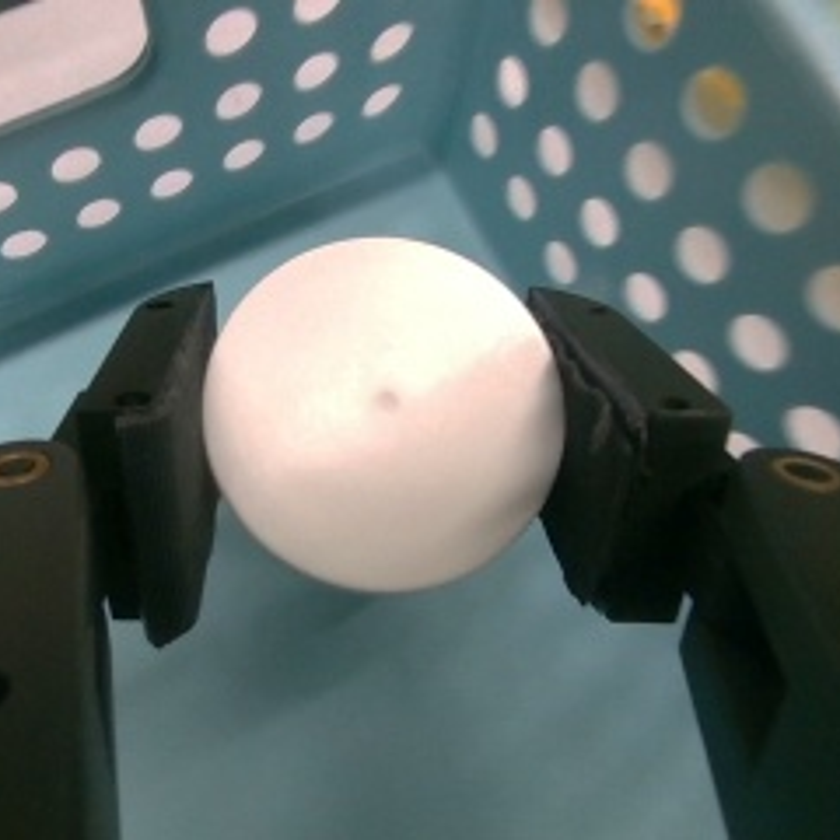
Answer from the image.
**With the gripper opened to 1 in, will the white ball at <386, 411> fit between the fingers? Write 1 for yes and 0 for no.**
0

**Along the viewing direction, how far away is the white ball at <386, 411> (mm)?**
About 75 mm.

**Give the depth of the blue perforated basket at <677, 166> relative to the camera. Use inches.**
It's 4.3 in away.

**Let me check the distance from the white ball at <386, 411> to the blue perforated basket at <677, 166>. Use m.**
That's roughly 0.066 m.

